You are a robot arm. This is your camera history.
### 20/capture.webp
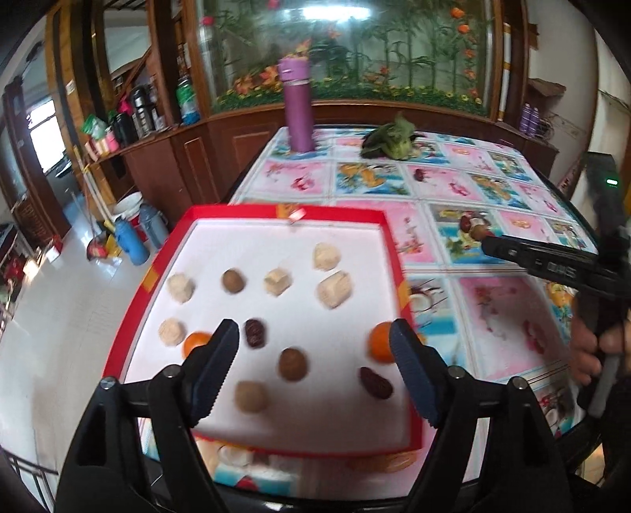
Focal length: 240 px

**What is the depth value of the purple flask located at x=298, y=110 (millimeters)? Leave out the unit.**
445

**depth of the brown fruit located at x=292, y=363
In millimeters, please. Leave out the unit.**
164

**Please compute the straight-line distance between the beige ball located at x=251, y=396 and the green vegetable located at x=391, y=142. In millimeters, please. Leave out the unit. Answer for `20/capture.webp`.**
487

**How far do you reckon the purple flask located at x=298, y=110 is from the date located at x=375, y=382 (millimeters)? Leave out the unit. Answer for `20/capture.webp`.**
505

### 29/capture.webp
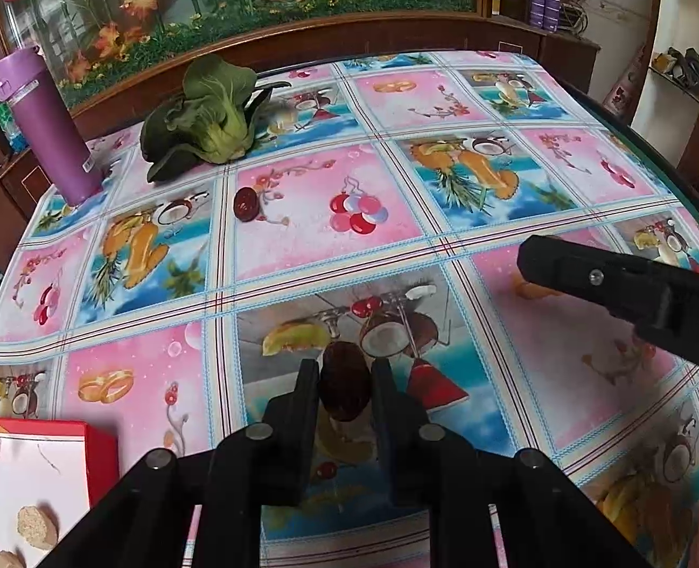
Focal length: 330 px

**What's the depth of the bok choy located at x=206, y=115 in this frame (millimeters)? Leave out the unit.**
237

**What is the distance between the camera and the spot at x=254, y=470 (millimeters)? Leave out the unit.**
66

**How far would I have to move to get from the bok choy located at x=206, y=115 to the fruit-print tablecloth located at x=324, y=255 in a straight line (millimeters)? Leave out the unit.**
167

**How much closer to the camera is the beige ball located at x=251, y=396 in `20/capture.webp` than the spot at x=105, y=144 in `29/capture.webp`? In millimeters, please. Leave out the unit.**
235

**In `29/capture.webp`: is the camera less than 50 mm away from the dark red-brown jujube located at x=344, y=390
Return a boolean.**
False

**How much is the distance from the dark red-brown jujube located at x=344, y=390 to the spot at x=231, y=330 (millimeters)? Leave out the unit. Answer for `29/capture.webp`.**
94

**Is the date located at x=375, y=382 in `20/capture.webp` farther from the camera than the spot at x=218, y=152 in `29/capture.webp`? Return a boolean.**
False

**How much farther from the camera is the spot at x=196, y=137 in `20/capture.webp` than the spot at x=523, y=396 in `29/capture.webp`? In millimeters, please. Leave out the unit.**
1021

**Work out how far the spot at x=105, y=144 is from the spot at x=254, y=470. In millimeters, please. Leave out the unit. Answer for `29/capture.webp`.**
555

